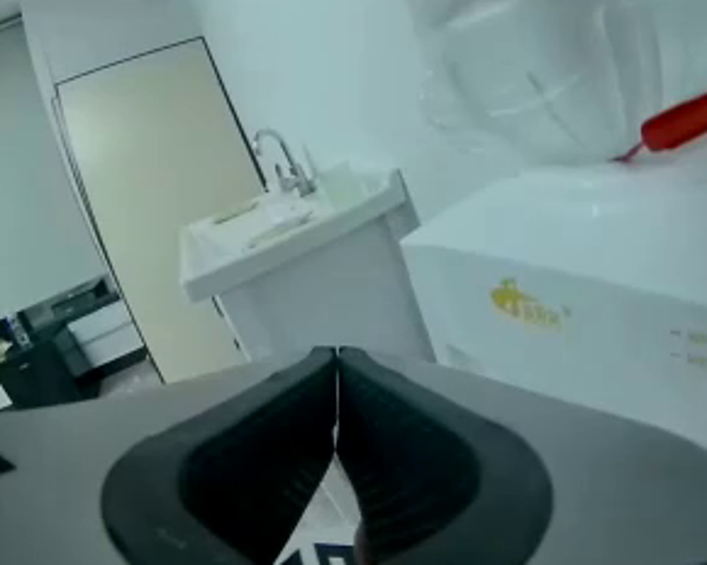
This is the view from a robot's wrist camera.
<question>For this image, determine the depth of the point at column 569, row 283.
[1] 0.04 m [2] 0.09 m [3] 0.18 m</question>
<answer>[3]</answer>
<question>How far away from the viewer does the point at column 118, row 37 sit?
[1] 0.92 m [2] 1.65 m</question>
<answer>[2]</answer>
<question>Between the point at column 569, row 283 and the point at column 20, row 337, how far is it?
[1] 2.81 m [2] 1.98 m [3] 3.99 m</question>
<answer>[1]</answer>
<question>Is the point at column 379, row 293 or is the point at column 639, row 351 the farther one from the camera?
[1] the point at column 379, row 293 [2] the point at column 639, row 351</question>
<answer>[1]</answer>
<question>Find the distance between the point at column 639, row 351 and the point at column 118, row 37.
[1] 5.13 m [2] 19.43 m [3] 9.98 m [4] 2.63 m</question>
<answer>[4]</answer>
